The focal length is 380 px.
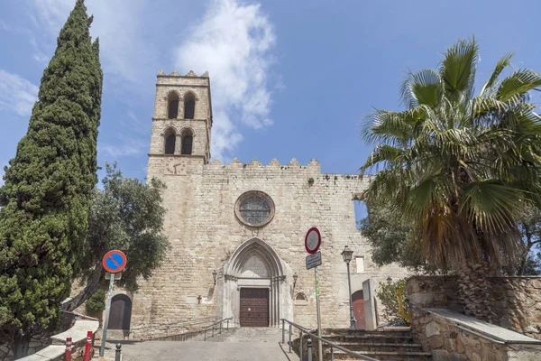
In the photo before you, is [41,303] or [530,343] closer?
[530,343]

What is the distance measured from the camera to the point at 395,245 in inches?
505

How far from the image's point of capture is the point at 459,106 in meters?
6.92

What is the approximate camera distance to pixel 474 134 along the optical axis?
6.70 metres

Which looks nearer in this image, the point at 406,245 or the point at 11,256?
the point at 11,256

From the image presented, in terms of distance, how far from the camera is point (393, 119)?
23.4 ft

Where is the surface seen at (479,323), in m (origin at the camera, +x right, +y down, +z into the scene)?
(3.03, 2.08, 5.51)

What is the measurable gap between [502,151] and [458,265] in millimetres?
2022

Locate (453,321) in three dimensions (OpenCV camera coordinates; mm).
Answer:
(2742, 2109, 5672)

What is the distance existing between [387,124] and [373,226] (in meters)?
7.47

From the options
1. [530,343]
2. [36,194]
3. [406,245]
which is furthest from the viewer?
[406,245]

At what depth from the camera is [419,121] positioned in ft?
23.4

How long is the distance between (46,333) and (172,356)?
9.80ft

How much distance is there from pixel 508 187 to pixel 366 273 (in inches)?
513

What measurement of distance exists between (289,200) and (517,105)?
13574 mm

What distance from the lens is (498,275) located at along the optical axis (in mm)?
6828

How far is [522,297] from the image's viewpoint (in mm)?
6230

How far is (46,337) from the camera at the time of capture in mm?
8375

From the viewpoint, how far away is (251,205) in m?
19.5

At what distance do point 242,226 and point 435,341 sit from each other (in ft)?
42.8

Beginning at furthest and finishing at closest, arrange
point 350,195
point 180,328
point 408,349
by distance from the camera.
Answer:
point 350,195 → point 180,328 → point 408,349

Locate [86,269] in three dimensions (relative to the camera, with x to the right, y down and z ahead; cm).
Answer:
(-613, 295, 1262)

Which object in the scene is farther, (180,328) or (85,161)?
(180,328)
